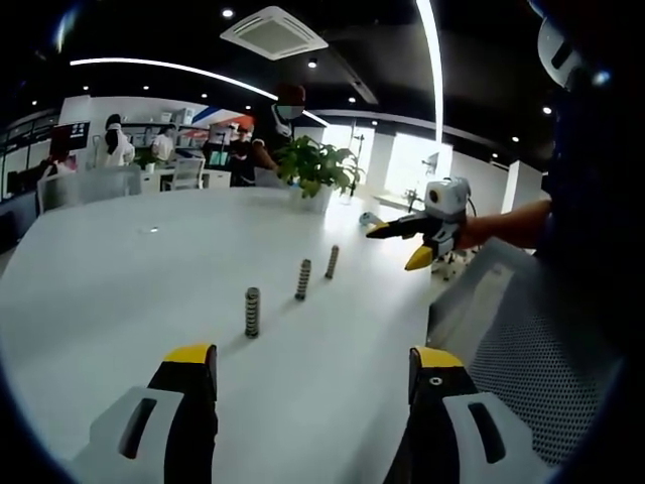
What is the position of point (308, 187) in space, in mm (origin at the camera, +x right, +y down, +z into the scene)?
(-44, -252, 833)

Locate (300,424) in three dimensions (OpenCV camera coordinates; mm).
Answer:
(-15, 134, 123)

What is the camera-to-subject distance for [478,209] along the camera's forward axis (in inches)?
163.34

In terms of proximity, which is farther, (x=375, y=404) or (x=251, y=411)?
(x=375, y=404)

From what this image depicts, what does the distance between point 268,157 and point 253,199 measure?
522mm

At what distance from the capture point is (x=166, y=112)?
3.226 m

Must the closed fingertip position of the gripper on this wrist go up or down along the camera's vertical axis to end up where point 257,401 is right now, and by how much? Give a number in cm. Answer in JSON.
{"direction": "down", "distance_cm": 6.4}

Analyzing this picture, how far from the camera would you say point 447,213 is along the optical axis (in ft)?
1.020

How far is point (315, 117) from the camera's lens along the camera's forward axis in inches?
210.84

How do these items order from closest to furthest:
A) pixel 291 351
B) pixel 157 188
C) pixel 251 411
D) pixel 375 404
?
1. pixel 251 411
2. pixel 375 404
3. pixel 291 351
4. pixel 157 188

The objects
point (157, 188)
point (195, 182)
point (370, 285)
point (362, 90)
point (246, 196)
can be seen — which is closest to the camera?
point (370, 285)

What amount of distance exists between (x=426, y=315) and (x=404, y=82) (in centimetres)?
432.8

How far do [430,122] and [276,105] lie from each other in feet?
13.592

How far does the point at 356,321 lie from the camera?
0.879ft

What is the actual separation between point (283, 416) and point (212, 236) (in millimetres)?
423

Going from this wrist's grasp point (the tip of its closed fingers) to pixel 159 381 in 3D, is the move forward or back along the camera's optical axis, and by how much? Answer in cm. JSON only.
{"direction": "back", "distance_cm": 6.1}

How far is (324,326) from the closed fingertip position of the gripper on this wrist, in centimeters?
13.7

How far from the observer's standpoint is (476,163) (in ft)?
13.079

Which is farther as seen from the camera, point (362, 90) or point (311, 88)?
point (311, 88)

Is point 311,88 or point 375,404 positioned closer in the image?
point 375,404

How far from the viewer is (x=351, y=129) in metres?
5.179

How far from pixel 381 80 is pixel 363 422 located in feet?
15.155

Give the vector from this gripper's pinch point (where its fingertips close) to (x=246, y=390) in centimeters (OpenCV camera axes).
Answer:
(-6.5, 5.9, 2.7)

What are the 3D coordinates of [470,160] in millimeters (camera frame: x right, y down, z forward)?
(3791, -2243, 4056)

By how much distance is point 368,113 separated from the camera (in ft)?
14.402

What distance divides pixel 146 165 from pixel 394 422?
140.49 inches

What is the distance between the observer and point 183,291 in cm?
24.2
